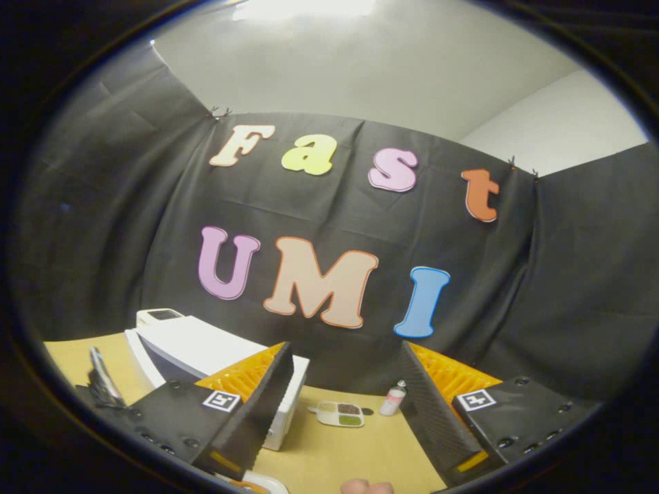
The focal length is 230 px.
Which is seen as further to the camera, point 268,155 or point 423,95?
point 423,95

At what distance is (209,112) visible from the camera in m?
0.921

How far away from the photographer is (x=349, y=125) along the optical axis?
942 millimetres

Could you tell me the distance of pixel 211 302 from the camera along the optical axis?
0.788m

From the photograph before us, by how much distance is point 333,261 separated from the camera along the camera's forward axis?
31.88 inches

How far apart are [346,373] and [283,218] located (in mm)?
733

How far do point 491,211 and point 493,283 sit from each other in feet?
1.142

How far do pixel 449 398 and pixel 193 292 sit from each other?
961mm

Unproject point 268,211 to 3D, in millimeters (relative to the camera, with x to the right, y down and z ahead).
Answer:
(-248, -160, 853)

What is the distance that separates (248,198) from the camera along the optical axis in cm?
85.6

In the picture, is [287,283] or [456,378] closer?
[456,378]

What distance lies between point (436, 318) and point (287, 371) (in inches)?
30.17

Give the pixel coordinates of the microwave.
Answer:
[204,350]

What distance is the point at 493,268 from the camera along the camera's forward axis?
688 millimetres

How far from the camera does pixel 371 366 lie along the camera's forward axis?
28.55 inches

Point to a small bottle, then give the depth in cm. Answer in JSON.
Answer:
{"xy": [395, 398], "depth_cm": 55.1}

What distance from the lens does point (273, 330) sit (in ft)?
2.547

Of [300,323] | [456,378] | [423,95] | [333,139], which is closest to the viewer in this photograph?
[456,378]

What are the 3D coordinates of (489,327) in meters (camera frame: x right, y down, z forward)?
(0.627, 0.365, 0.650)
